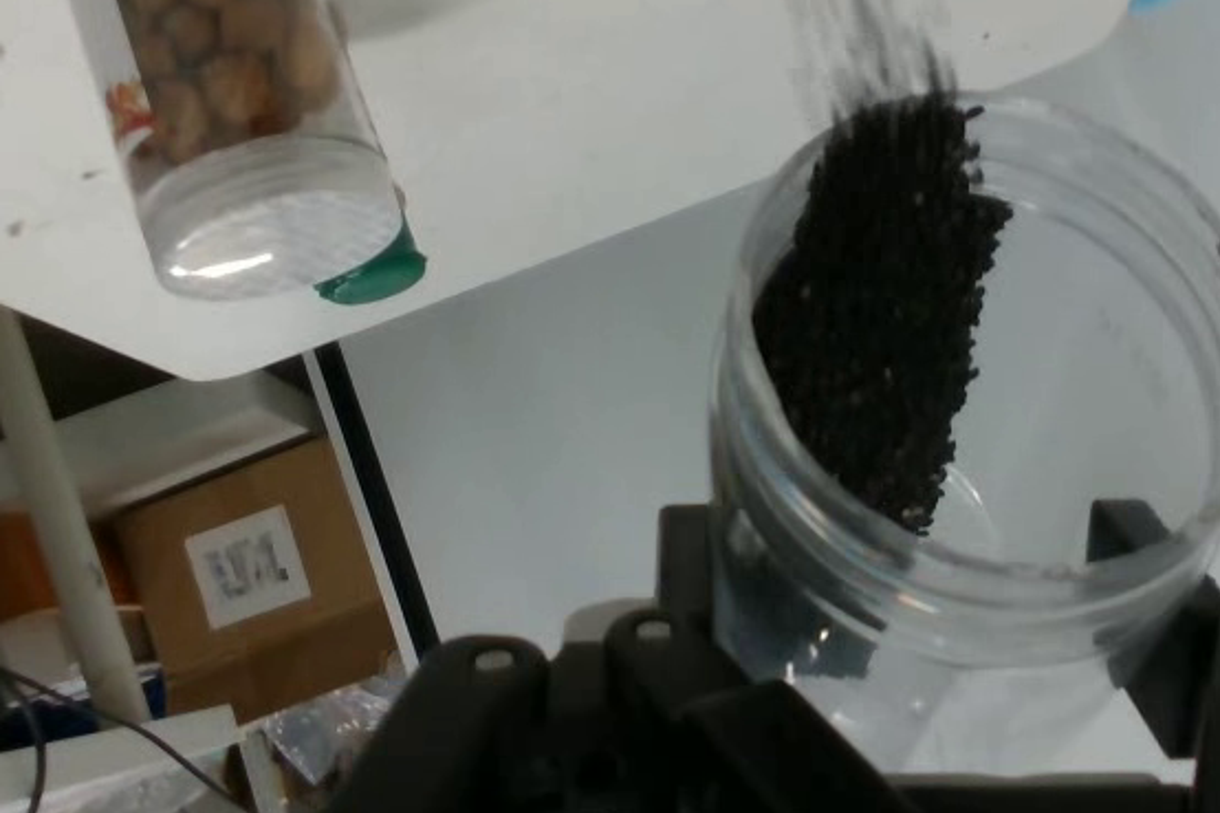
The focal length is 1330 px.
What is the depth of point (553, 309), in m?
1.078
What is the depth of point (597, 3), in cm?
54.5
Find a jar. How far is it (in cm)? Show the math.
Location: (252, 159)
Opposite edges: (104, 102), (330, 30)
Size in the image = sqrt((330 - 104)^2 + (102 - 30)^2) = 237 px
Real size: about 6.1 cm
Depth = focal length * real size / size in the image = 1330 * 6.1 / 237 = 34.2 cm
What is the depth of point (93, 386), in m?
1.381
